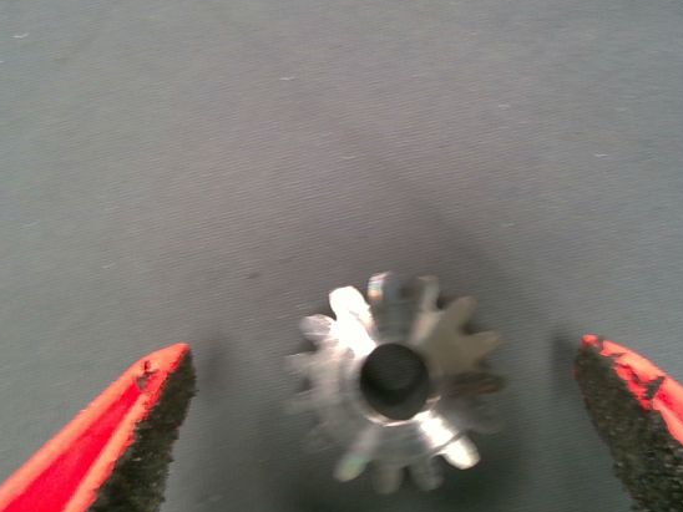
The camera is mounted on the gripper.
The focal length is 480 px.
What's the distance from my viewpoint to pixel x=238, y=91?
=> 11.7 cm from the camera.
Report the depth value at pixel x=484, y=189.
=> It's 11.4 cm away.
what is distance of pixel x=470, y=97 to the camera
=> I'd say 11.5 cm.
